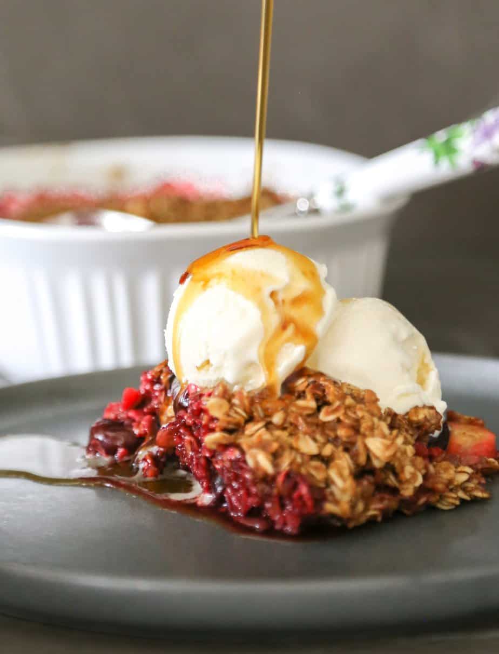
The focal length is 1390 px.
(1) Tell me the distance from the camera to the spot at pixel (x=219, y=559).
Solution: Around 38.7 cm
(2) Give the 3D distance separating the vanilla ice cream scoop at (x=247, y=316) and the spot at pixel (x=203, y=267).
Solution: Around 2.6 cm
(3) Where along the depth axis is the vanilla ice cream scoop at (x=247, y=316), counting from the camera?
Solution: Around 42.8 cm
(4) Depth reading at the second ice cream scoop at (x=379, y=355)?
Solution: Around 43.5 cm
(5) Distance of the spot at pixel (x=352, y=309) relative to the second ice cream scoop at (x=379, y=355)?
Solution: Around 2.0 cm
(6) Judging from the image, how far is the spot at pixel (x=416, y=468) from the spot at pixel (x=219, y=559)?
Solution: Around 6.6 cm
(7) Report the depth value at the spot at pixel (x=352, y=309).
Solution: Around 44.6 cm
